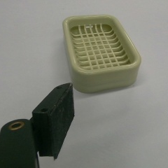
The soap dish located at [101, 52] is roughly 8.4 cm across.
